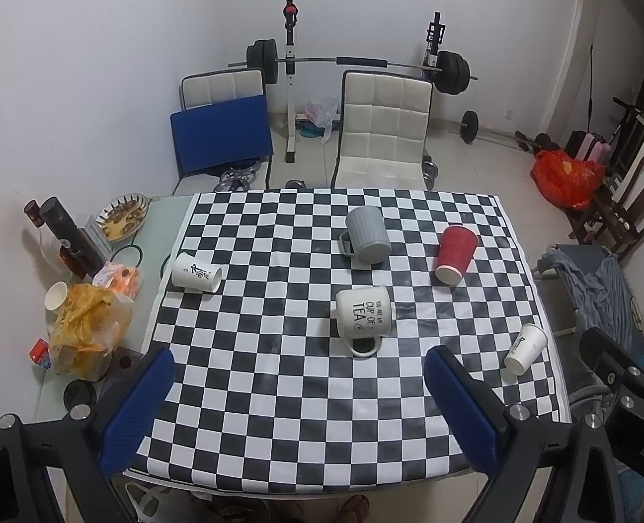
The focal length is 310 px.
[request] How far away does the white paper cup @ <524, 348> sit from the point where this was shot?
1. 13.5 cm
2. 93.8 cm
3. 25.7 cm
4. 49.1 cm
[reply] 4
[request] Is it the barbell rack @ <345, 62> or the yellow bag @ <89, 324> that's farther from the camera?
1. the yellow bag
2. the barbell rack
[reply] 2
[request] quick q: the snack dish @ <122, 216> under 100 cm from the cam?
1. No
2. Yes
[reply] 2
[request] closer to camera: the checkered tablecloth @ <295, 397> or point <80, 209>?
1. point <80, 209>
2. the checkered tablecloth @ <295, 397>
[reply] 2
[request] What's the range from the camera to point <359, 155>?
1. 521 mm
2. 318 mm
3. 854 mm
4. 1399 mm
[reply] 4
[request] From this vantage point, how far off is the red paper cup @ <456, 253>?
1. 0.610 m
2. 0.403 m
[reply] 1
